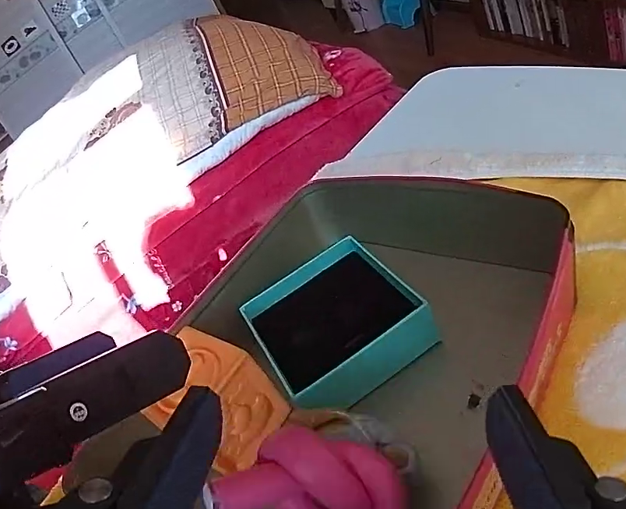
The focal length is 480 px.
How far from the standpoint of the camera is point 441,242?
285 millimetres

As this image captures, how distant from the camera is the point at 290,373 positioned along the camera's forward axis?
240mm

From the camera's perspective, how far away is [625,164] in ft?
0.903

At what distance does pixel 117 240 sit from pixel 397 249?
108.4 centimetres

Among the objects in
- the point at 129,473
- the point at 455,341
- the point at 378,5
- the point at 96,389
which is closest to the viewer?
the point at 129,473

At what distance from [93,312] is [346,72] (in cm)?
97.8

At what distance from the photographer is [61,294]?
47.57 inches

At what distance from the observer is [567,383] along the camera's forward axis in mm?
197

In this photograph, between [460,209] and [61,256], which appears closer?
[460,209]

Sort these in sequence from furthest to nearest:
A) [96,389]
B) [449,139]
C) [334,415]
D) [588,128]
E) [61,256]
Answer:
[61,256], [449,139], [588,128], [334,415], [96,389]

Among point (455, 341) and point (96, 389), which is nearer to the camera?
point (96, 389)

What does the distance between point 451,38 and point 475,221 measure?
2433 mm

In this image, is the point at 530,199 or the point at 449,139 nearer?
the point at 530,199

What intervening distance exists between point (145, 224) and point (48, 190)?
33.6cm

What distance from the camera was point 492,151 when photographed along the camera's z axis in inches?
14.33

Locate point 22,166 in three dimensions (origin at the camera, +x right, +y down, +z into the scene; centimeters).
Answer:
(-98.8, -30.1, 139.0)

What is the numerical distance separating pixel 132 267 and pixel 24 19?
308.1cm

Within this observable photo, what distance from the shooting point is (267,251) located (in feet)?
0.970

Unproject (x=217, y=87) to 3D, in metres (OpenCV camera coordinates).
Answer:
(-0.272, -0.466, 1.270)

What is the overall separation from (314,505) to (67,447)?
0.300 feet

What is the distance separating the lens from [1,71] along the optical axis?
3024mm

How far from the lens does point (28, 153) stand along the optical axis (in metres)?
1.441

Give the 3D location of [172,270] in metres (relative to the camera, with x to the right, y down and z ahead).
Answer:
(-0.380, 0.040, 1.254)
